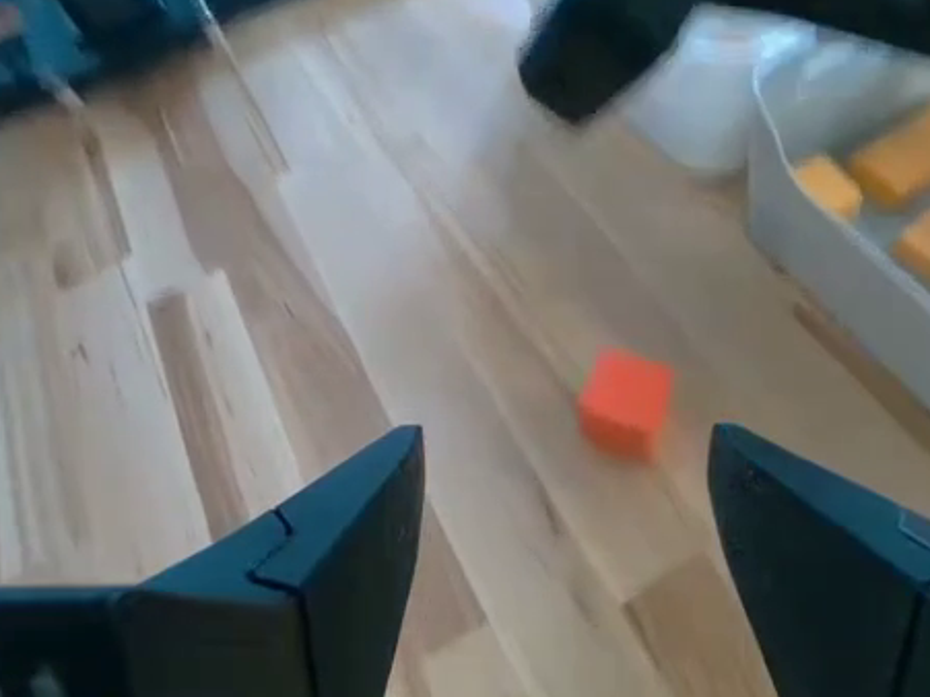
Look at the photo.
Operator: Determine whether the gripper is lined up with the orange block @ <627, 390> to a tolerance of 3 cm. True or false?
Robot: False.
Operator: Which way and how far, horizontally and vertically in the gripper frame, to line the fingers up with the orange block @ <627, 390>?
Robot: Right by 3.4 cm, then down by 5.4 cm.
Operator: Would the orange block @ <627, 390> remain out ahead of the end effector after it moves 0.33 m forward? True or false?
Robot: False.
